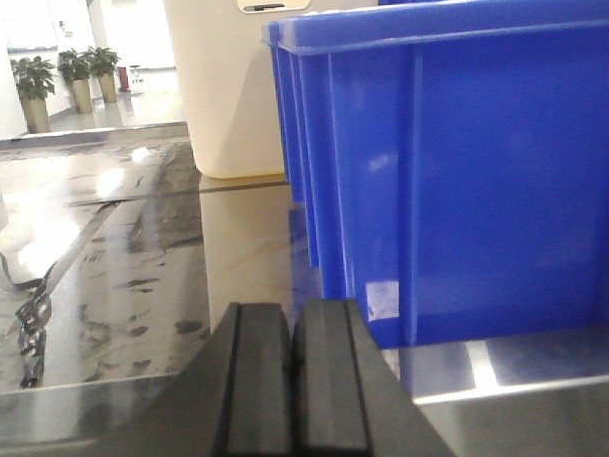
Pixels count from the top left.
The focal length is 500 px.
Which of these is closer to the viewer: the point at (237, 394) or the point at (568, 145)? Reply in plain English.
Between the point at (237, 394) and the point at (568, 145), the one that comes first in depth is the point at (237, 394).
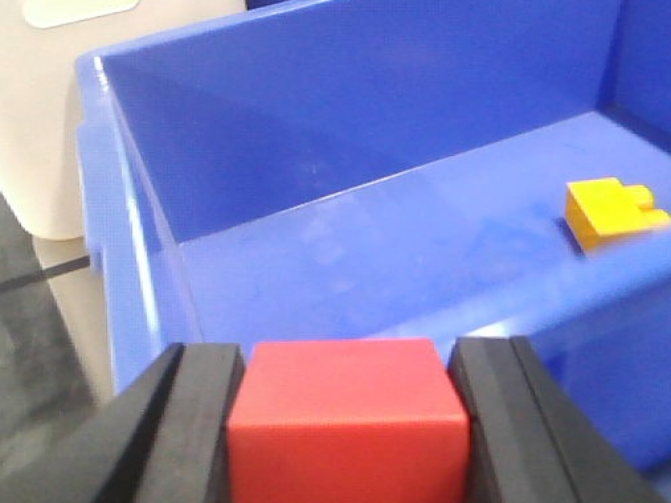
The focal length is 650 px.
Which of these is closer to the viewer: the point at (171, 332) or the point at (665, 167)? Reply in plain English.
Between the point at (171, 332) and the point at (665, 167), the one that comes first in depth is the point at (171, 332).
